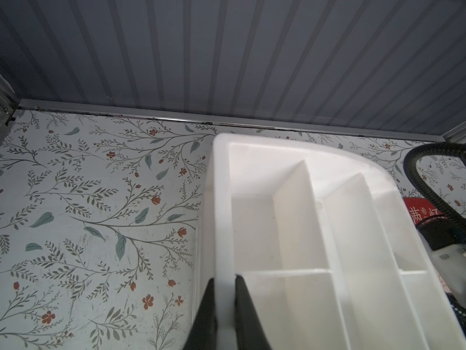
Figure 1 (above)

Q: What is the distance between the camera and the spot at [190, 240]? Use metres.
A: The spot at [190, 240] sits about 0.341 m away.
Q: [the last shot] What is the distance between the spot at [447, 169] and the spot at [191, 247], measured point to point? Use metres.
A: My estimate is 0.704 m.
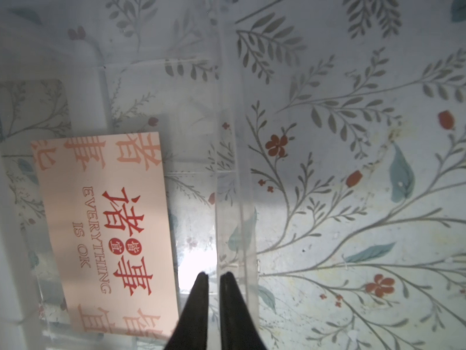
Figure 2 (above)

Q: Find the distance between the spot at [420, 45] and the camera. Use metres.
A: Approximately 0.106 m.
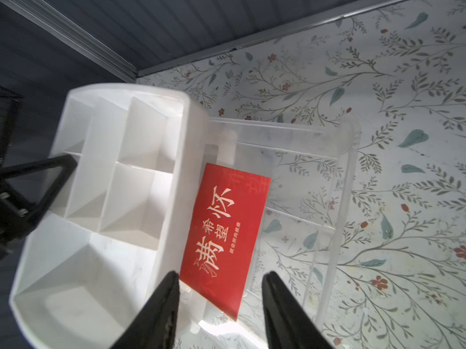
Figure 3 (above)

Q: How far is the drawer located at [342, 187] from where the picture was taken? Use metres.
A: Its depth is about 0.304 m.
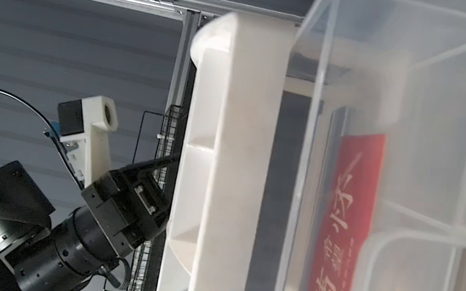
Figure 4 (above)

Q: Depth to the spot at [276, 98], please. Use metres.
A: Close to 0.181 m.
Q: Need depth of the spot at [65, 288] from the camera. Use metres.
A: 0.335 m.
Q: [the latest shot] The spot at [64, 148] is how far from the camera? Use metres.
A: I'd estimate 0.352 m.
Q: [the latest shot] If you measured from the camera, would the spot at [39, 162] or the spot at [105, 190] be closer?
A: I'd say the spot at [105, 190].
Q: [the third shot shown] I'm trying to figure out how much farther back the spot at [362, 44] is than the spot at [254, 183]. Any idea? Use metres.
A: 0.116 m farther.
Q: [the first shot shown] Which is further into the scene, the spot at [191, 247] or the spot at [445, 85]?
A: The spot at [445, 85] is deeper.
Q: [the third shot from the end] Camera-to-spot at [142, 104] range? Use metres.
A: The depth is 0.121 m.
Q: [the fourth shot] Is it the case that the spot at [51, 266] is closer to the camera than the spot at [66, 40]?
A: Yep.
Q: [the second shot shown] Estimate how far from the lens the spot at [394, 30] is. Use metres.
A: I'd say 0.105 m.
